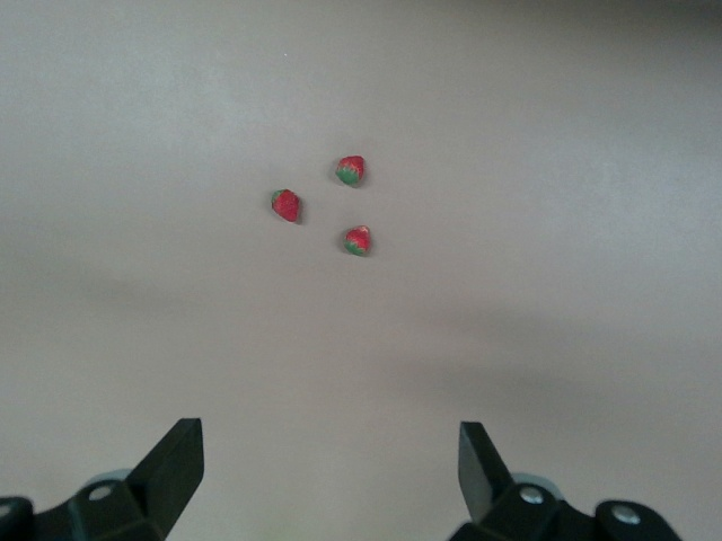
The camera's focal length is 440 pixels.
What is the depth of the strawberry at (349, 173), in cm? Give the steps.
Physical size ≈ 3.2 cm
Opposite edges: (349, 157), (349, 185)
Size in pixels = 185 − 157 = 28 px
Distance from the camera = focal length × physical size / size in pixels = 440 × 3.2 / 28 = 50.3 cm
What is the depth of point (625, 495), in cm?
61.3
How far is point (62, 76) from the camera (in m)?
0.514
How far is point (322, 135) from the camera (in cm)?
52.4
